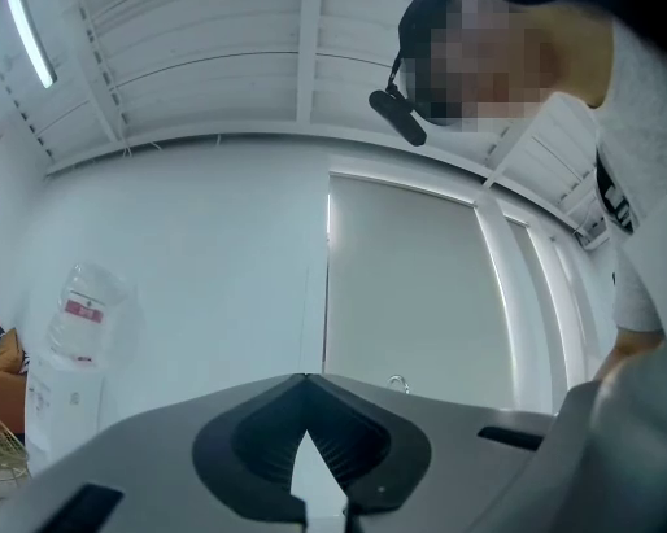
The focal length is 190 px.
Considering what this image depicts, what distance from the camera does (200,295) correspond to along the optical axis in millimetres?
808

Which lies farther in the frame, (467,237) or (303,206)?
(467,237)

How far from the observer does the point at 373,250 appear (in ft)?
4.310

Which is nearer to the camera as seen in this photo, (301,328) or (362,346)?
(301,328)

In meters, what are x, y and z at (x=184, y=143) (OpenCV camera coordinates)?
(-1.367, -1.208, 1.380)

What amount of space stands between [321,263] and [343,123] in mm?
1238

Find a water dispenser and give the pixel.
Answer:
(79, 322)

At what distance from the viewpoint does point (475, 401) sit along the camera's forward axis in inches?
37.97

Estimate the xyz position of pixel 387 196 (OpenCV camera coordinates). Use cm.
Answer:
(46.2, -59.5, 161.1)

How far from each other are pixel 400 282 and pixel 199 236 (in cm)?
125.4

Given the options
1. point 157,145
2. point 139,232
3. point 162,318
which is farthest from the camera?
point 157,145

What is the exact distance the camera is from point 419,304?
3.927 feet

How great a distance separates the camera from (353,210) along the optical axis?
145.5cm

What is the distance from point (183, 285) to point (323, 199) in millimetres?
972

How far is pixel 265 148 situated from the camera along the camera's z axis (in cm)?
143.5

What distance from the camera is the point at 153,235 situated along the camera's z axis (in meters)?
0.900

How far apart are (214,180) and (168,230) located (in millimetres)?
486

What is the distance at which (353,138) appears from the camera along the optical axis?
1.463m
